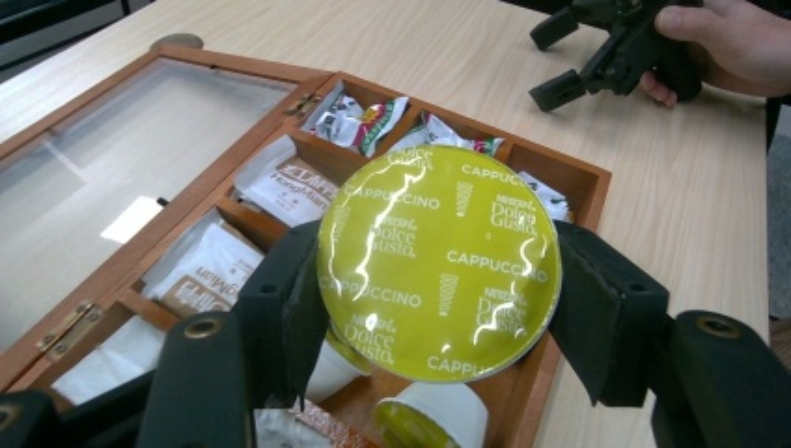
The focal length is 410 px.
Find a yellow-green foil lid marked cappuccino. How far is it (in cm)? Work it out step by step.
Pixel: (441, 256)
Edges: (318, 264), (558, 264)
Size in pixels = 558 - 318 = 240 px
True size ≈ 5.1 cm
Depth = focal length · true size / size in pixels = 410 · 5.1 / 240 = 8.7 cm
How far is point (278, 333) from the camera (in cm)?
6.8
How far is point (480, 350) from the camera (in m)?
0.082
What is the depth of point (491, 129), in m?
0.257
